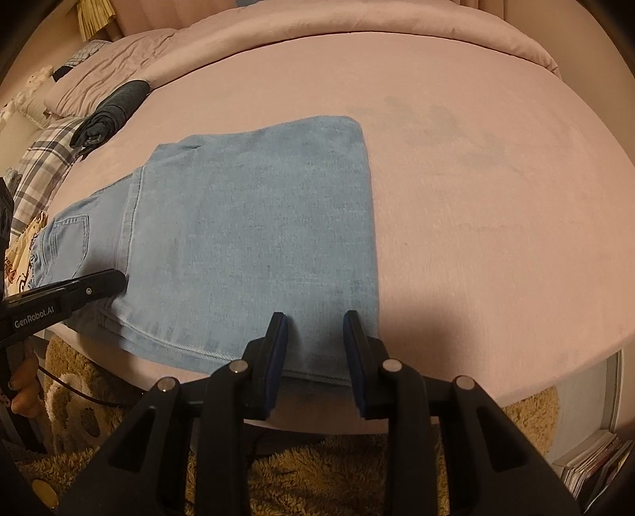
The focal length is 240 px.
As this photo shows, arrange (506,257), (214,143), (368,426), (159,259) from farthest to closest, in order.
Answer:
(214,143) → (159,259) → (506,257) → (368,426)

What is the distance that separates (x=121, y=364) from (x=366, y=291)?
0.20 metres

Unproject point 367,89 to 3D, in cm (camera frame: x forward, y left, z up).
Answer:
(23.9, -5.8, 20.7)

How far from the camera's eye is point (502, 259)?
0.13m

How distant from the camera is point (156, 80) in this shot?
490 millimetres

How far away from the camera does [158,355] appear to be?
132mm

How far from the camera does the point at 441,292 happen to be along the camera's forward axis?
0.426ft

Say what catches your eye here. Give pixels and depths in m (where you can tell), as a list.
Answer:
- jeans [254, 238]: 0.153 m
- shaggy tan rug [318, 468]
- pink bed [496, 199]: 0.149 m
- plaid cloth [44, 159]

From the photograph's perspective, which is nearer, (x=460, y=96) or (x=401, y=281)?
(x=401, y=281)

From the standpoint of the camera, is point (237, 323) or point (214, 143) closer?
point (237, 323)

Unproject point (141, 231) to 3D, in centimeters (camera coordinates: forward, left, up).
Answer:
(17.5, 15.7, 2.7)

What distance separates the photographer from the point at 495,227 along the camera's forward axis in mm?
140

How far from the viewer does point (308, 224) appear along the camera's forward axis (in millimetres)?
153

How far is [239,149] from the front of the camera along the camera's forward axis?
19.2 centimetres

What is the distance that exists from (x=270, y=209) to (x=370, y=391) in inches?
5.05

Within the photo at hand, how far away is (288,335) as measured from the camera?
12.5 centimetres

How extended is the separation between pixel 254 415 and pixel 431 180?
0.597 feet

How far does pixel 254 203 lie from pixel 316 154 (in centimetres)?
6.1
